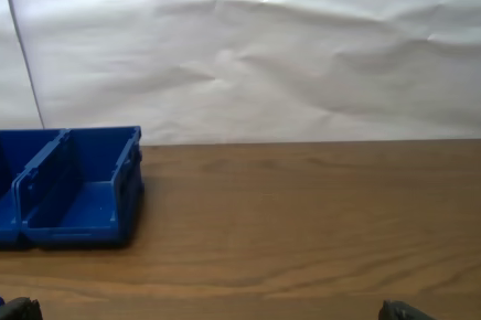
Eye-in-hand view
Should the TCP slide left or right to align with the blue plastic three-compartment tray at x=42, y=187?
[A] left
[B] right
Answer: [A]
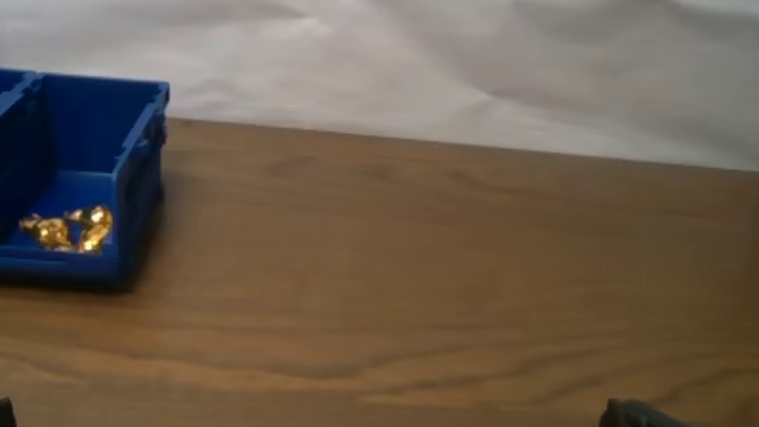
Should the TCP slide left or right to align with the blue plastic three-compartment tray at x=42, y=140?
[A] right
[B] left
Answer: [B]
